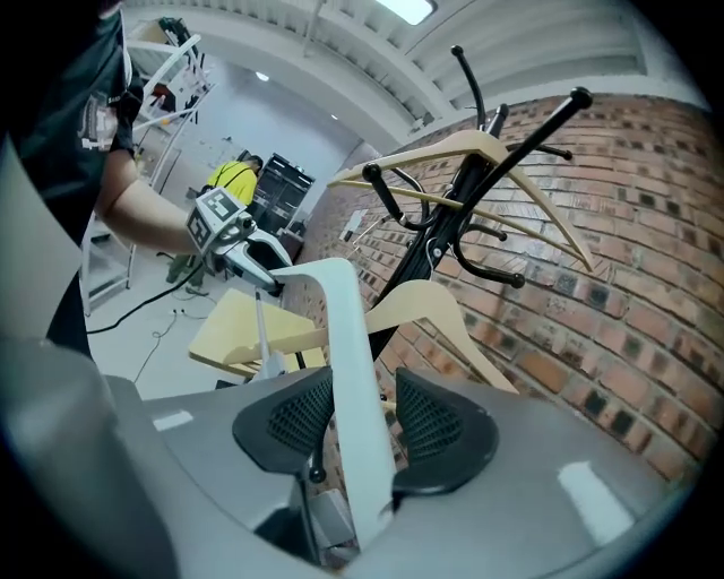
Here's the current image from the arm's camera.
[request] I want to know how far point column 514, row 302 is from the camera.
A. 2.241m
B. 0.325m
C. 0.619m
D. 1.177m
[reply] B
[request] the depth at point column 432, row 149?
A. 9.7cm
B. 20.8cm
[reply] B
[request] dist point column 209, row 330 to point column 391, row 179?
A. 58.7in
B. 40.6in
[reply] A
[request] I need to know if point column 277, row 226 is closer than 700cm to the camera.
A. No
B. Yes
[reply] B
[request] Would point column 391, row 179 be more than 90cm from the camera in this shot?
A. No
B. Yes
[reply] B
